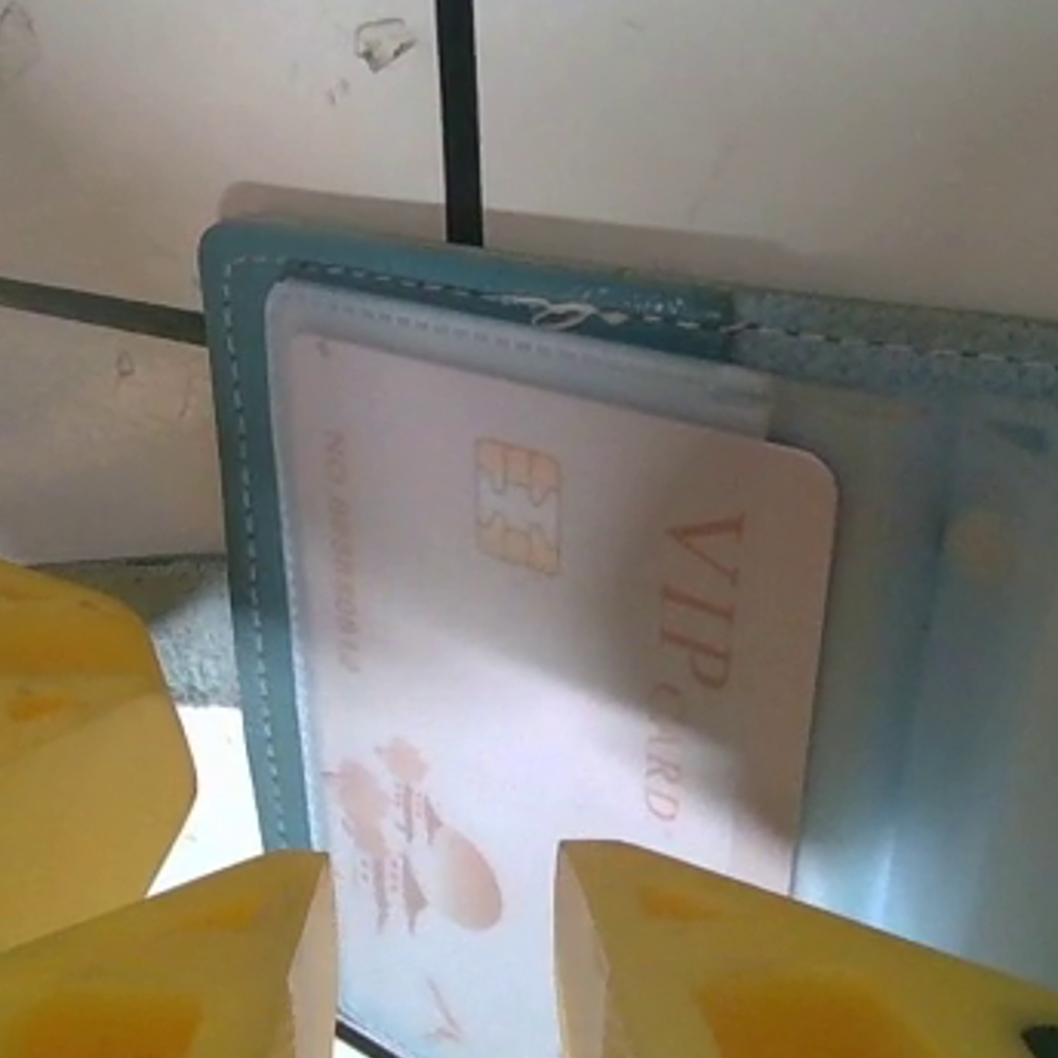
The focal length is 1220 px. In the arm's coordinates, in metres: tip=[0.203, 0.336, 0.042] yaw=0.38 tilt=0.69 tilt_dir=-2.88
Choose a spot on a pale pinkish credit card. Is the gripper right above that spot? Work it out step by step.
Pale pinkish credit card: at (558, 595)
Where the gripper would land: (616, 756)
Gap right in the picture ≈ -0.006 m
Gap up in the picture ≈ 0.014 m
Picture right, in the arm's axes = (cos(yaw), sin(yaw)) = (cos(0.38), sin(0.38)) = (0.929, 0.371)
Picture up, in the arm's axes = (-sin(yaw), cos(yaw)) = (-0.371, 0.929)
Move = gap right × picture right + gap up × picture up = -0.006 × (0.929, 0.371) + 0.014 × (-0.371, 0.929) = (-0.011, 0.011) m
Target = tip + move = (0.203, 0.336) + (-0.011, 0.011) = (0.192, 0.347) m
Length of the move = √((-0.011)² + 0.011²) = 0.016 m
Lined up (within 0.02 m)? 0.016 < 0.02, so yes
